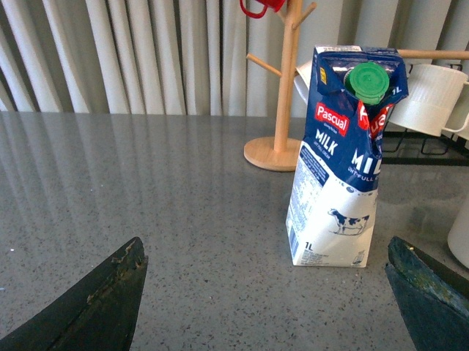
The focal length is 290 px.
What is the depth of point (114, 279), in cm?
7.7
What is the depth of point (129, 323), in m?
0.088
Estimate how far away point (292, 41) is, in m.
0.422
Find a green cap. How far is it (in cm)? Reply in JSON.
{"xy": [367, 80], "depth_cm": 21.8}
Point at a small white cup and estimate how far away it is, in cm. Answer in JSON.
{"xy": [302, 80], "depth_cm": 45.3}
